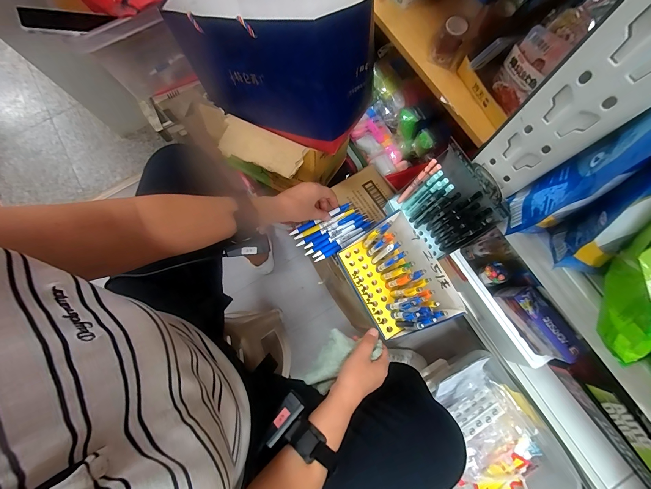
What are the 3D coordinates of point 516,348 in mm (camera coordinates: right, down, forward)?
(427, 232, 644)

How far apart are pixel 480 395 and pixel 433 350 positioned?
182 mm

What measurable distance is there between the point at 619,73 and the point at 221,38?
0.471m

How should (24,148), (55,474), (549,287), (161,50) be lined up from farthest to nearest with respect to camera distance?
(24,148), (161,50), (549,287), (55,474)

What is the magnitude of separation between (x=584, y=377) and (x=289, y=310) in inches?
28.84

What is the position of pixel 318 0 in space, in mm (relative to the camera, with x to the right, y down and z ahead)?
(-11, -404, 476)

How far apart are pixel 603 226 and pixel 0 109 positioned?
1.711 m

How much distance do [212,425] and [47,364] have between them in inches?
5.79

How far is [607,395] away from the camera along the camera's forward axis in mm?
577

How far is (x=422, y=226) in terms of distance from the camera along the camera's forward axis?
21.00 inches

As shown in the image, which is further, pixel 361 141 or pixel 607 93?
pixel 361 141

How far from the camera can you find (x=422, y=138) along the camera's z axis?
64.2cm

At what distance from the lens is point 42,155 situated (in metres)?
1.011

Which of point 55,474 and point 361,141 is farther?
point 361,141

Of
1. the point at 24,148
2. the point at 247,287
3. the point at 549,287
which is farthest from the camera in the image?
the point at 24,148

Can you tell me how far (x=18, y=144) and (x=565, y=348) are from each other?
1.705 meters

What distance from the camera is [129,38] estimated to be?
0.571 meters

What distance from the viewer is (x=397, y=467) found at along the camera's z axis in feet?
1.410

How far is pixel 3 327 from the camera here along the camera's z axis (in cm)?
18.4

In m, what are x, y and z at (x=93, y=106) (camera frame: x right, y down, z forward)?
(-0.718, -0.429, 0.892)

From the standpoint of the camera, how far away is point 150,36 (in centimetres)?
59.1

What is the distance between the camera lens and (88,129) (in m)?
1.037
